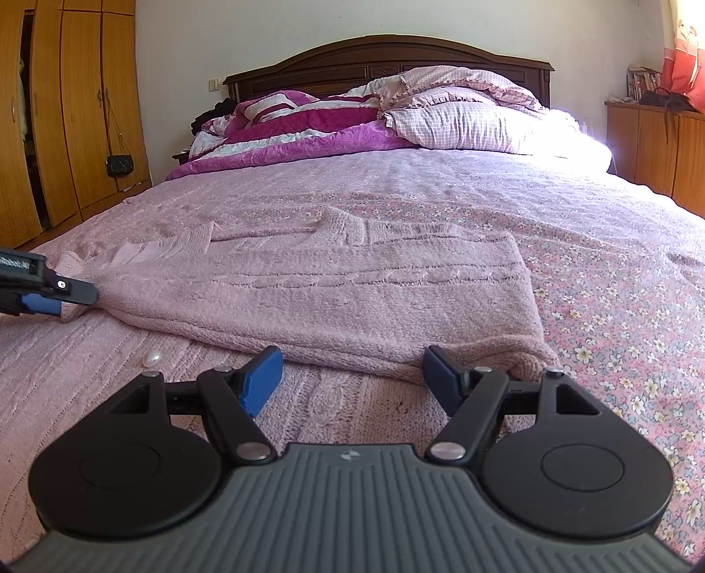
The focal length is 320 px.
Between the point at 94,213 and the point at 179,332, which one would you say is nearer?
the point at 179,332

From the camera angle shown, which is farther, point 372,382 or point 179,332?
point 179,332

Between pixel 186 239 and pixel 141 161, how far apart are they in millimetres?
2569

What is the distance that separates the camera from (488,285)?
8.15 inches

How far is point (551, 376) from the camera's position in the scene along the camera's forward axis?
0.263ft

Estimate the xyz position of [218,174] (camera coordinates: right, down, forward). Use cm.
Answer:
(-50.3, -37.9, 112.0)

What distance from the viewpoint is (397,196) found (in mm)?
456

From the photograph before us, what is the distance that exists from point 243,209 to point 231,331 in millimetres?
326

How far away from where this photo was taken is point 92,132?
64.61 inches

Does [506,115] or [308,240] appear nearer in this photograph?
[308,240]

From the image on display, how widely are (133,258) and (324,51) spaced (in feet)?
6.428

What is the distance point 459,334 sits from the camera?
0.167m

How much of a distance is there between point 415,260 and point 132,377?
0.682 feet

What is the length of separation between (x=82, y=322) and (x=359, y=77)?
6.647 feet

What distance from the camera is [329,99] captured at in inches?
64.34

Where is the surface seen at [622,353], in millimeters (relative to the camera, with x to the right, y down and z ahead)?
(162, 47, 143)

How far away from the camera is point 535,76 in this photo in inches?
61.16

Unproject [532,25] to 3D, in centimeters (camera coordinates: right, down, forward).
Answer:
(115.6, -160.6, 141.0)

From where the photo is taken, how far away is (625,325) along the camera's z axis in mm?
167

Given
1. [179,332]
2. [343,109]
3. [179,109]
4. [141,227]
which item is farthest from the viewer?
[179,109]

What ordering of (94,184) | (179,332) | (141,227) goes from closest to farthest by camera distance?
(179,332), (141,227), (94,184)

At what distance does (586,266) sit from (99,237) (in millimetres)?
740

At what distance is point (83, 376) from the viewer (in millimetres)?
149
